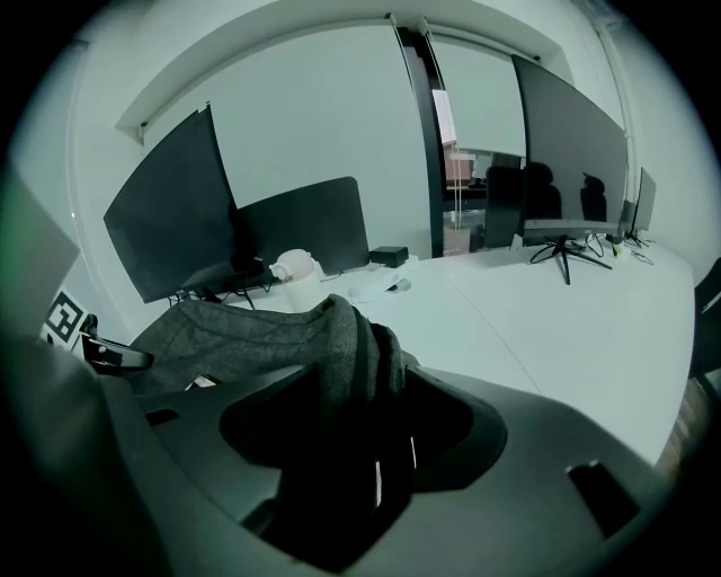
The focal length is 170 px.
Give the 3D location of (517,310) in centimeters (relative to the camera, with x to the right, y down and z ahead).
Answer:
(26.2, 4.1, 22.4)

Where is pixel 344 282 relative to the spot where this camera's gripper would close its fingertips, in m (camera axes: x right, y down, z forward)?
(-0.037, -0.063, 0.333)

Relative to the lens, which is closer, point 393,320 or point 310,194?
point 393,320

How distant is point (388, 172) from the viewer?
19.92 inches

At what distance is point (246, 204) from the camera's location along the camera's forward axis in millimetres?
530

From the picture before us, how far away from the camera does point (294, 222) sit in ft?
1.309

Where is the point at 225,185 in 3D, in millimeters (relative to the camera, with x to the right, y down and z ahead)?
(-246, -184, 235)

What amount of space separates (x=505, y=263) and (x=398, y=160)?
18.02 inches

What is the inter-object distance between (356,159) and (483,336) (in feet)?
1.941

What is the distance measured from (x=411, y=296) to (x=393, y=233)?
13.69 inches

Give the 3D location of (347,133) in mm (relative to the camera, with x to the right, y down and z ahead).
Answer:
(-44, -497, 444)

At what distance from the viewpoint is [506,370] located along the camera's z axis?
15.1 cm

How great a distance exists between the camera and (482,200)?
632 millimetres

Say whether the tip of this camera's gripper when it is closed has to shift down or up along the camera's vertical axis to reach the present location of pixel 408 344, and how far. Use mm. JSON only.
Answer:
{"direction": "down", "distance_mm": 28}

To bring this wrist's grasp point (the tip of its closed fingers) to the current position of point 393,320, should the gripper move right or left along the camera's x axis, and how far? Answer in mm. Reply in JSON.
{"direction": "right", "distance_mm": 62}

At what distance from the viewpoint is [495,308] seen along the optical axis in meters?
0.245

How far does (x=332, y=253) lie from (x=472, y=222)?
0.641m

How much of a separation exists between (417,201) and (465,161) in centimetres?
30.3

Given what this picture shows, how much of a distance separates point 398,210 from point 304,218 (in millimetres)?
334

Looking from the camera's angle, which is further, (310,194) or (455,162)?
(455,162)

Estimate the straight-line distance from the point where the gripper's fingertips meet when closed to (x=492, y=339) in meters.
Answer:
0.207

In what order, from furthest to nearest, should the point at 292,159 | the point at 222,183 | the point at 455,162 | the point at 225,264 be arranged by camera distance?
the point at 455,162
the point at 292,159
the point at 225,264
the point at 222,183

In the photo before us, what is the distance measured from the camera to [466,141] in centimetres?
47.4

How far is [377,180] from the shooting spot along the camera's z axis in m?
0.518

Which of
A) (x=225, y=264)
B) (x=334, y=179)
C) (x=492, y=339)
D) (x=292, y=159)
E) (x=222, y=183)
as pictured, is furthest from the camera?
(x=292, y=159)

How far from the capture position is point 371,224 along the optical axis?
0.586 metres
